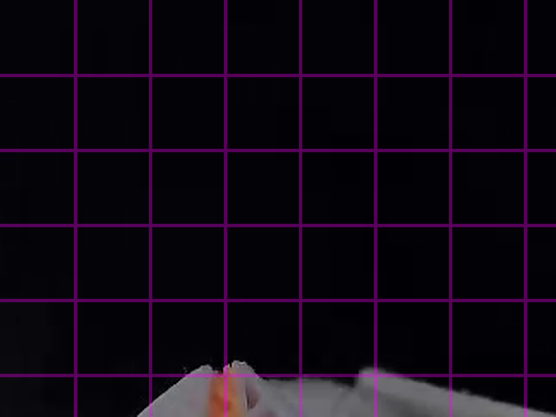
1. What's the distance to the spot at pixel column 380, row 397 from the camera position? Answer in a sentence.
It's about 282 mm away.
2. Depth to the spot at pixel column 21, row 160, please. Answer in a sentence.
The spot at pixel column 21, row 160 sits about 428 mm away.
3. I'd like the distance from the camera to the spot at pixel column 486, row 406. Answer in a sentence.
It's roughly 247 mm from the lens.
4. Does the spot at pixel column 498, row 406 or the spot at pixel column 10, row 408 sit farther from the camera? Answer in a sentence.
That's the spot at pixel column 10, row 408.
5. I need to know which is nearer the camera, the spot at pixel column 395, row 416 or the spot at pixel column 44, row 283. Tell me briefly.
Going with the spot at pixel column 395, row 416.
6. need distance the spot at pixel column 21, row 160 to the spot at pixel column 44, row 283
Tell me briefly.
Around 67 mm, point to point.
